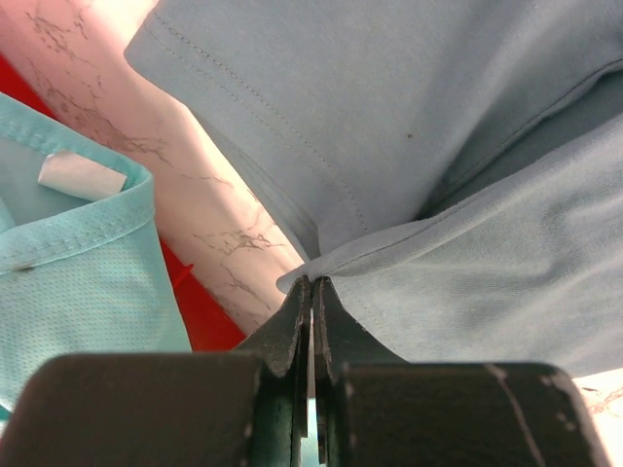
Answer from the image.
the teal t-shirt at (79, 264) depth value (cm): 12.5
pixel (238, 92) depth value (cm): 15.6
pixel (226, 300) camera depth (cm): 22.3
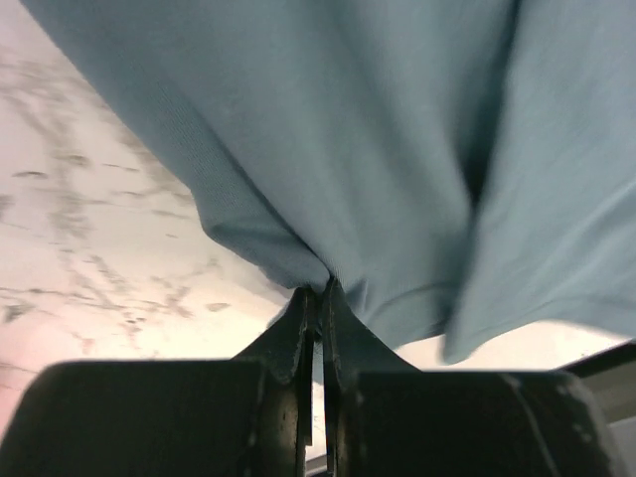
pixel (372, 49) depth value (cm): 10.7
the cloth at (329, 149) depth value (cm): 13.0
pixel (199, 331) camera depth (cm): 20.0
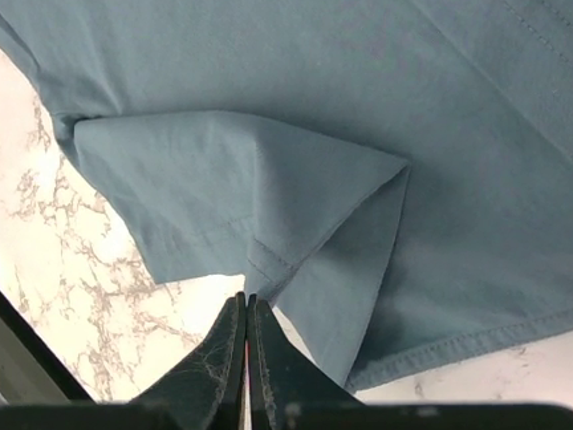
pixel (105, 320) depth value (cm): 35.7
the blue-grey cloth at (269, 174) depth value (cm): 20.1
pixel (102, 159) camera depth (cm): 27.7
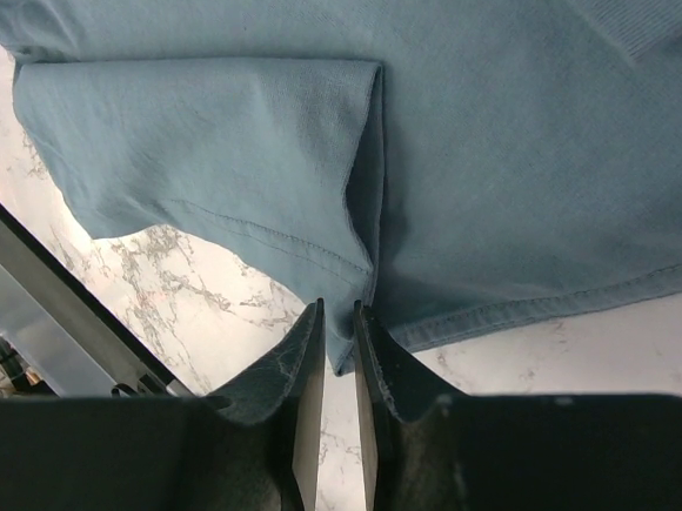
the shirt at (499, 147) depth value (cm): 11.2
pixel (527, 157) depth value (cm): 10.9
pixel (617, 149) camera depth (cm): 9.7
